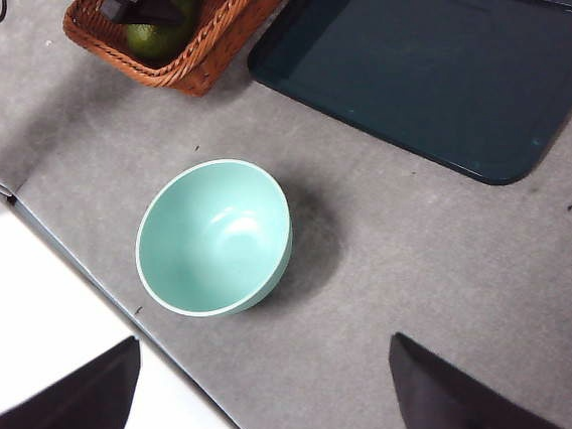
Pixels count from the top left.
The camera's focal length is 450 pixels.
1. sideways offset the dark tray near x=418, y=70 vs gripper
Probably 4.9 inches right.
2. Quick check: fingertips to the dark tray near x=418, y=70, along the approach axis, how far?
11.5 inches forward.
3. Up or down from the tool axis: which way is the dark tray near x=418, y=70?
The gripper should go up.
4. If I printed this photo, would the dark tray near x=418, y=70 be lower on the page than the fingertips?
No.
